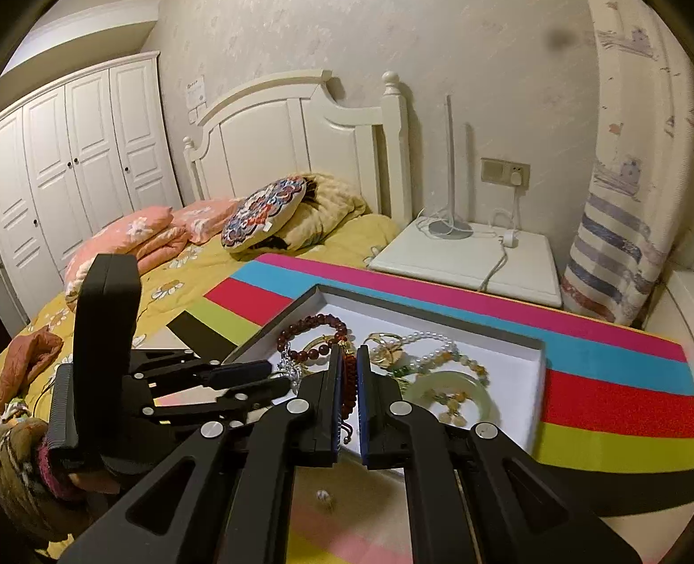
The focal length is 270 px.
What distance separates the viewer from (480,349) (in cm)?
26.2

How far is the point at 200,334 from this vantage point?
352 mm

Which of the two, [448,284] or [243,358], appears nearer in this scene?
[243,358]

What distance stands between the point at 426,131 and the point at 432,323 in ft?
2.697

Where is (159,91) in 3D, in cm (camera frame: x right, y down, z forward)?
(-152.2, -155.7, 140.8)

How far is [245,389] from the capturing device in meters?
0.164

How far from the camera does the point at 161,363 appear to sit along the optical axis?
165mm

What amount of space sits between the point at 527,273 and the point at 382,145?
673 millimetres

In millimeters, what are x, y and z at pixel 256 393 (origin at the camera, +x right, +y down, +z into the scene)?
(-61, 74, 165)

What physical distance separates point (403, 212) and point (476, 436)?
1.002m

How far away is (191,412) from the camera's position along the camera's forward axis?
121mm

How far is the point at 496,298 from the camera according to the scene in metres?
0.333

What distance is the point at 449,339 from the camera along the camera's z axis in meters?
0.276

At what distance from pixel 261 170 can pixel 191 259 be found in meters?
0.593

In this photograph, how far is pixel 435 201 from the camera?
38.01 inches

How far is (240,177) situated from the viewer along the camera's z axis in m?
1.394

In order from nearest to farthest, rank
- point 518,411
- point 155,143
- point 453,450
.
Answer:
point 453,450
point 518,411
point 155,143

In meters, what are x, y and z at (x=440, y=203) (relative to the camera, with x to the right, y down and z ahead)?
(0.352, -0.299, 0.959)

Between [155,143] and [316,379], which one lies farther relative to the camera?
[155,143]

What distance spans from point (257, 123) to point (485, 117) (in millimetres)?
1021

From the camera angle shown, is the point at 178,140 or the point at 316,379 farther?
the point at 178,140

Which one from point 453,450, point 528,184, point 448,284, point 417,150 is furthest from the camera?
point 417,150

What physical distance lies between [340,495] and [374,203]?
1023mm
